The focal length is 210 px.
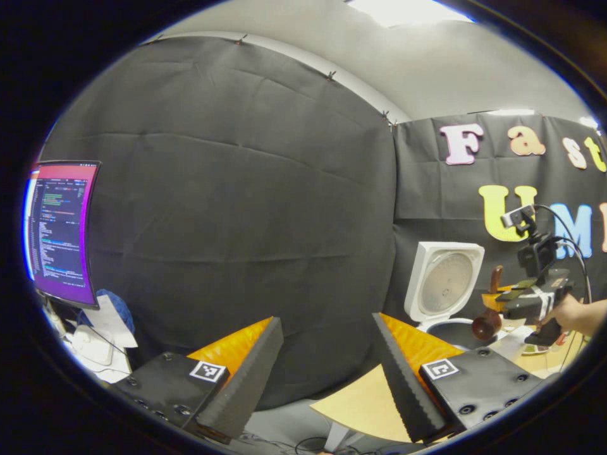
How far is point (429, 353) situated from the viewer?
0.072 m

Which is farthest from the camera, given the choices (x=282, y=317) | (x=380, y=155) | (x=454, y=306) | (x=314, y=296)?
(x=380, y=155)

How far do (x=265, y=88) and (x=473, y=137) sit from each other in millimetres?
1215

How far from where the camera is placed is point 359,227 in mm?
985

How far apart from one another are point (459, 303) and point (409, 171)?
1.002m

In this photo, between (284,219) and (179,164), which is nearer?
(179,164)

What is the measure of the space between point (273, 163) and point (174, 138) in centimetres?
35.9

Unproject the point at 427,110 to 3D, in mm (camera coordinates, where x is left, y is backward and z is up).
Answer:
(-1947, -2307, 2198)

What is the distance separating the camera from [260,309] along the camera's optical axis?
0.656 meters

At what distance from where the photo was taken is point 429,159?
1.039 m

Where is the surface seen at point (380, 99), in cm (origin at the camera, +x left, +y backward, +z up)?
(-113.6, -239.6, 229.6)

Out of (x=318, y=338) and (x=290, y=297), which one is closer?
(x=290, y=297)

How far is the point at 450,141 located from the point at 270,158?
3.721 feet

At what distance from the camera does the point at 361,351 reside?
0.964 metres

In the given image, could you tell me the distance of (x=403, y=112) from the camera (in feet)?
8.576

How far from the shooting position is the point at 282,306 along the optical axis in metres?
0.722

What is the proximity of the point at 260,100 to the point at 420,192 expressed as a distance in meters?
1.026

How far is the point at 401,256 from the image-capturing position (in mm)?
1062

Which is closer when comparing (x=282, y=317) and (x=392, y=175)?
(x=282, y=317)

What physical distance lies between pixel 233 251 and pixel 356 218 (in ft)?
2.042

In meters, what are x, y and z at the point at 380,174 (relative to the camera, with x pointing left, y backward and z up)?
(-0.456, -1.107, 0.367)

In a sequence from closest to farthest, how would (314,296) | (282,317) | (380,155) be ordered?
(282,317) < (314,296) < (380,155)

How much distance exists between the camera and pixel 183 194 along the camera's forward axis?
48.9 cm
